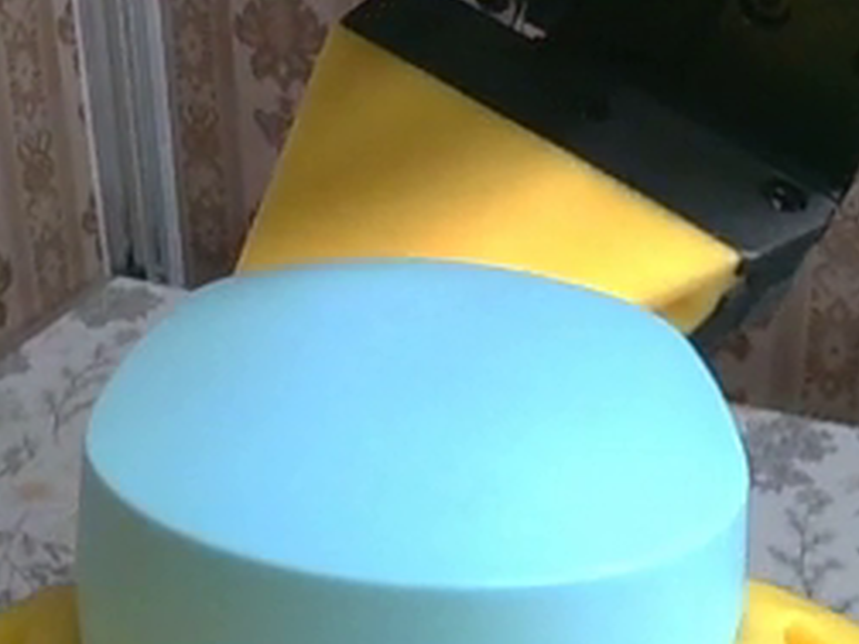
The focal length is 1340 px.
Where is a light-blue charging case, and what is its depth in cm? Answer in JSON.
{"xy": [415, 508], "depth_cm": 6.4}
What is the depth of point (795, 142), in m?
0.163
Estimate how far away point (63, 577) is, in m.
0.606
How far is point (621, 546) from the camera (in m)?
0.064
